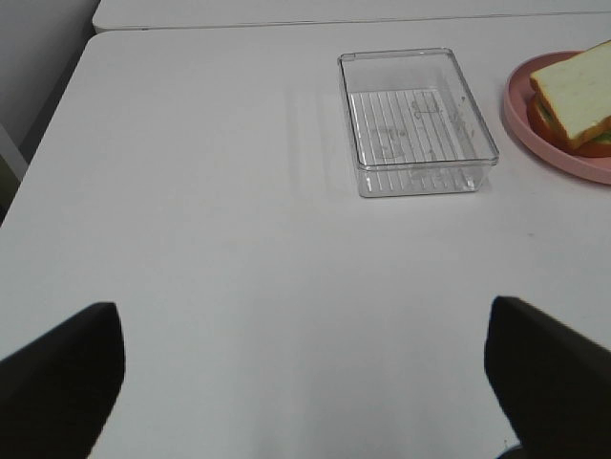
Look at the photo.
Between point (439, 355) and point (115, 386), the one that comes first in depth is point (115, 386).
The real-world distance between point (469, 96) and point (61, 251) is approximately 430 mm.
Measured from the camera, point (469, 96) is 498 mm away.
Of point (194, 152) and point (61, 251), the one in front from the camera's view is point (61, 251).
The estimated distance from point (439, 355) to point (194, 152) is 323 mm.
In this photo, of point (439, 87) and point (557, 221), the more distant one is point (439, 87).
